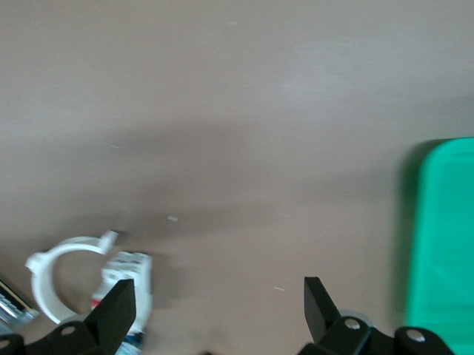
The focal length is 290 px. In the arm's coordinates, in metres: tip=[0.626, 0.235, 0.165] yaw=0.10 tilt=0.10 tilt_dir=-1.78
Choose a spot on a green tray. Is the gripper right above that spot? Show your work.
Green tray: at (440, 301)
Spot straight below the gripper: (232, 199)
Gap right in the picture ~ 0.261 m
Gap up in the picture ~ -0.136 m
Picture right, in the arm's axes = (cos(yaw), sin(yaw)) = (cos(0.10), sin(0.10)) = (0.995, 0.100)
Picture up, in the arm's axes = (-sin(yaw), cos(yaw)) = (-0.100, 0.995)
Move = gap right * picture right + gap up * picture up = 0.261 * (0.995, 0.100) + (-0.136) * (-0.100, 0.995) = (0.273, -0.109) m
New position = tip + move = (0.626, 0.235) + (0.273, -0.109) = (0.899, 0.126) m
Length of the move = sqrt(0.273**2 + (-0.109)**2) = 0.294 m
Lined up (within 0.02 m)? 0.294 >= 0.02, so no
